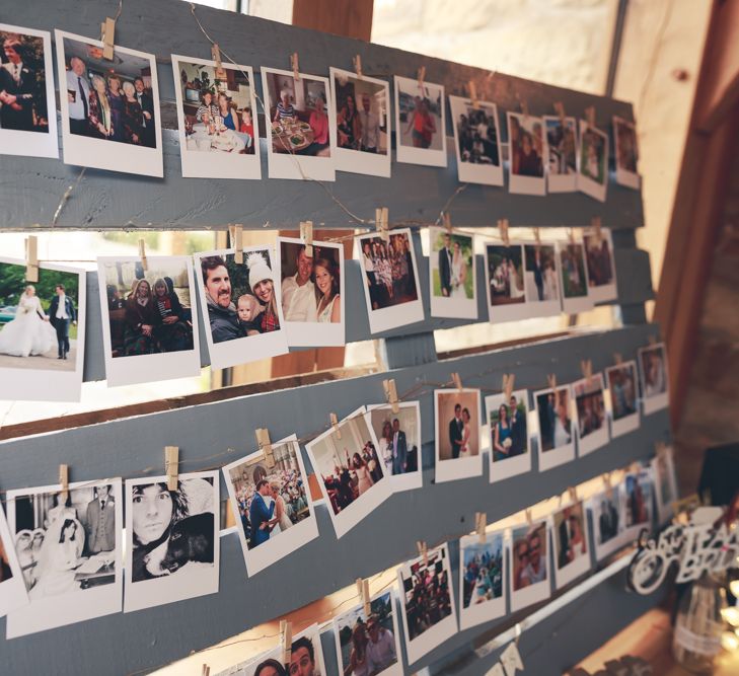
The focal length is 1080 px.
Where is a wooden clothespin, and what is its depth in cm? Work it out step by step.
Location: (31, 258)
Opposite edges: (31, 235), (31, 281)
Apparent span = 281 - 235 = 46 px
Physical span ~ 3.2 cm
Distance from the camera = focal length * physical span / apparent span = 1080 * 3.2 / 46 = 75.1 cm
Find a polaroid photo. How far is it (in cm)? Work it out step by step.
Location: (66, 553)
Opposite edges: (54, 626), (78, 482)
Apparent span = sqrt((78 - 54)**2 + (626 - 482)**2) = 146 px
Physical span ~ 10.8 cm
Distance from the camera = focal length * physical span / apparent span = 1080 * 10.8 / 146 = 79.9 cm
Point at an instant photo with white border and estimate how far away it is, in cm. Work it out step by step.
Location: (75, 598)
Opposite edges: (55, 626), (95, 482)
Apparent span = sqrt((95 - 55)**2 + (626 - 482)**2) = 149 px
Physical span ~ 11.1 cm
Distance from the camera = focal length * physical span / apparent span = 1080 * 11.1 / 149 = 80.5 cm
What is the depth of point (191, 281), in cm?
84.6
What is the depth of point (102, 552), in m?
0.81
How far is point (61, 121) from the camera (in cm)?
78.9
